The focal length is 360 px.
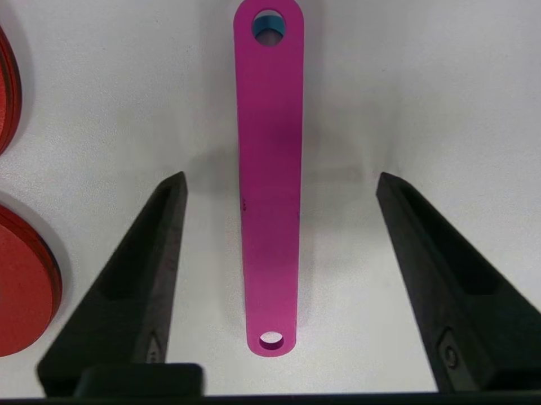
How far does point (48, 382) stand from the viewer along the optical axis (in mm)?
61

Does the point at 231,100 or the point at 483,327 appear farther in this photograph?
the point at 231,100

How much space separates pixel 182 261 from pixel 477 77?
0.122 metres

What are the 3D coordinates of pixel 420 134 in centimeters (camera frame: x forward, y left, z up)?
(12.6, -5.1, 2.3)

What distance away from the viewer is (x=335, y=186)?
0.132m

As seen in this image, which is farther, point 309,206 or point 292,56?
point 309,206

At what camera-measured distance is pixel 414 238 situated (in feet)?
0.315

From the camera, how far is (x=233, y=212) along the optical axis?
13.3 centimetres

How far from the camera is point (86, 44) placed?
10.8 centimetres

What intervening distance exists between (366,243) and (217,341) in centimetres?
7.7

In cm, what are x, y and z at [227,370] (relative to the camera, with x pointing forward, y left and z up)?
(16.5, 2.0, -7.6)

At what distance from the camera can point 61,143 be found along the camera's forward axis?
12.0 centimetres

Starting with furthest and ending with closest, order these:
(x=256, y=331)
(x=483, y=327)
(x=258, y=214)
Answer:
(x=256, y=331), (x=258, y=214), (x=483, y=327)

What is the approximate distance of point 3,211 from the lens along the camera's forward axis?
12.6 centimetres

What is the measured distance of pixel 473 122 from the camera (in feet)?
0.411

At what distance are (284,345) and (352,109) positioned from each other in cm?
9.4

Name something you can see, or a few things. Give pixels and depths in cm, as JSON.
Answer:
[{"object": "pink strip", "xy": [269, 185], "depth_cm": 11.9}]

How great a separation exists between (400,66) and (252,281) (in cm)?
9.0
